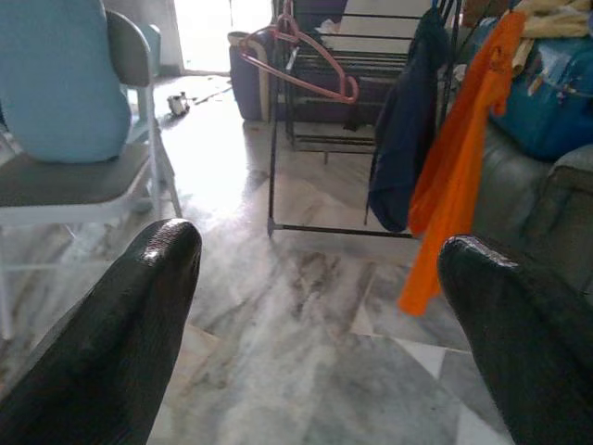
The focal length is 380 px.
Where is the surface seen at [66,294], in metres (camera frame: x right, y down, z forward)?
(-0.680, 0.209, 1.091)

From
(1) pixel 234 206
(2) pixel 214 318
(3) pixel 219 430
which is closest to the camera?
(3) pixel 219 430

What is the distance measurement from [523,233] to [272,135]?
0.78m

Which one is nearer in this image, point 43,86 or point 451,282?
point 451,282

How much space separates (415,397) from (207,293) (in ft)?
2.05

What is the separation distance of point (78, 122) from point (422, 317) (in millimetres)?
1018

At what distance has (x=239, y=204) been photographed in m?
1.50

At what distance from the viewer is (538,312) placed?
67mm

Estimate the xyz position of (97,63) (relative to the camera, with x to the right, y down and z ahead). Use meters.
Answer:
(-0.468, -0.366, 0.868)

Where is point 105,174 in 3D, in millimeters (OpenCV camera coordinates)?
(-460, -111, 886)

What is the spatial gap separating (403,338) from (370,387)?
0.579 feet

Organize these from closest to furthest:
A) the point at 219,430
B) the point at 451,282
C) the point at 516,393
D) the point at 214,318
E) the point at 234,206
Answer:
the point at 516,393
the point at 451,282
the point at 219,430
the point at 214,318
the point at 234,206

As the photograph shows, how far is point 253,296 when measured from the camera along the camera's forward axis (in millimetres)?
1112

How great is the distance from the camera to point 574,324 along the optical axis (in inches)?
2.45

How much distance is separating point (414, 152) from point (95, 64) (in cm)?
74.1

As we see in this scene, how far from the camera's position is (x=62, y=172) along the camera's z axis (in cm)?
88.9

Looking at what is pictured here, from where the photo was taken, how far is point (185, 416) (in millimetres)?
825

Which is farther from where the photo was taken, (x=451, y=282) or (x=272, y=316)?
(x=272, y=316)

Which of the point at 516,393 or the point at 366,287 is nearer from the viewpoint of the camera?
the point at 516,393

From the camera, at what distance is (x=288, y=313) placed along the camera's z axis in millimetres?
1060

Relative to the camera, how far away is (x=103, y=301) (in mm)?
64

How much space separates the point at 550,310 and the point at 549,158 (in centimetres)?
101.6

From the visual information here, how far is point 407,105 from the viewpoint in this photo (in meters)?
0.70
